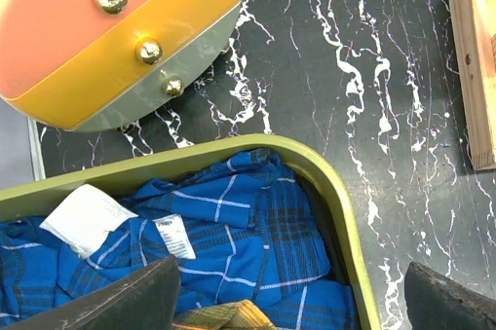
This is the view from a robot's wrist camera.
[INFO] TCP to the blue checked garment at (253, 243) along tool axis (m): 0.128
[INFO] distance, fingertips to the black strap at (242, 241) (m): black strap not found
